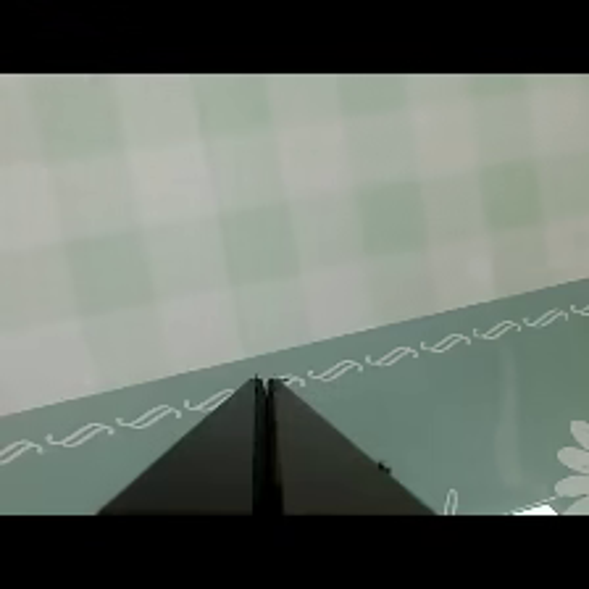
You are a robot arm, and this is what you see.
**Question:** The point at (122, 232) vs the point at (503, 364), which is nearer the lens?
**Answer:** The point at (122, 232).

**Question:** Along the viewing direction, how far away is the point at (540, 124)? [inches] Roughly is fine. Write numbers in words.
**Answer:** Fifteen inches.

**Question:** Checking: how far is the point at (419, 253) from my camera right now? [inches] Roughly is fine. Write numbers in words.
**Answer:** Fourteen inches.

**Question:** Looking at this photo, what's the depth of the point at (390, 379)? [inches] Roughly is fine. Write numbers in words.
**Answer:** Fourteen inches.

**Question:** How far from the camera would you say the point at (324, 169) is? [inches] Roughly is fine. Write numbers in words.
**Answer:** Thirteen inches.

**Question:** Camera-to-point at (335, 119) range? [inches] Roughly is fine. Write numbers in words.
**Answer:** Thirteen inches.

**Question:** What distance is there between the point at (390, 379) and the point at (540, 124)? [inches] Roughly is fine. Write numbers in words.
**Answer:** Seven inches.

